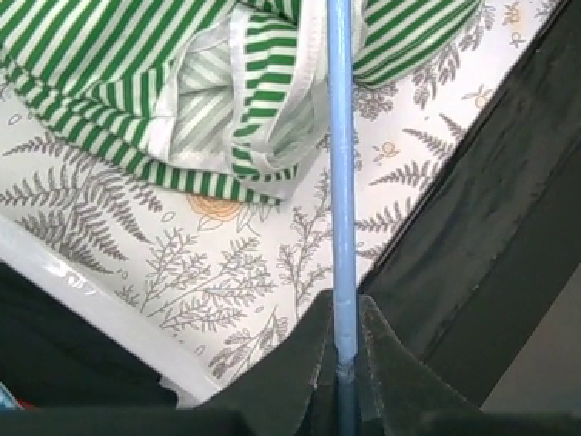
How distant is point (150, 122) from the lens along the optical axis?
14.32 inches

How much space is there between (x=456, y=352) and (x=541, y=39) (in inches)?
9.00

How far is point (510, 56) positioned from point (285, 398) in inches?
15.21

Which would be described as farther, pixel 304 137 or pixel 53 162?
pixel 53 162

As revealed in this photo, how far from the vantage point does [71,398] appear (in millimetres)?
352

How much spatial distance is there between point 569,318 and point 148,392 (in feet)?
0.965

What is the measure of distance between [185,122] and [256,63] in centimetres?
6.8

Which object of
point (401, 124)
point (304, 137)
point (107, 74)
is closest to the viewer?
point (304, 137)

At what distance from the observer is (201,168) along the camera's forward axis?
38.6cm

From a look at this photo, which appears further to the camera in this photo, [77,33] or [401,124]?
[401,124]

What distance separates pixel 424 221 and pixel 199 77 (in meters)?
0.174

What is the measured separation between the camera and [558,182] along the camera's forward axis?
16.35 inches

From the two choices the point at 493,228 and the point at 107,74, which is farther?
the point at 493,228

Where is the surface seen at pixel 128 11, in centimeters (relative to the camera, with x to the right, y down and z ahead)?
(-9.2, -11.9, 35.9)

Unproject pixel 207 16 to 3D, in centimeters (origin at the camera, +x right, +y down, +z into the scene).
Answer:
(-4.9, -12.1, 37.0)

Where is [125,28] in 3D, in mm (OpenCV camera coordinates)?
(-95, -110, 364)

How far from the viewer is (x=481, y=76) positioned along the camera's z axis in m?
0.408

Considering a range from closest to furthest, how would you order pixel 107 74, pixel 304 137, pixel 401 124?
pixel 304 137
pixel 107 74
pixel 401 124

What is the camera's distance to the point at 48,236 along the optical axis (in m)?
0.394

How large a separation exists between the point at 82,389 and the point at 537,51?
36.6cm

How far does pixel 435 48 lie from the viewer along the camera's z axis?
395 mm

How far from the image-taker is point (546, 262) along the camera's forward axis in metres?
0.417

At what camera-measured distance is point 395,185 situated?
407 mm
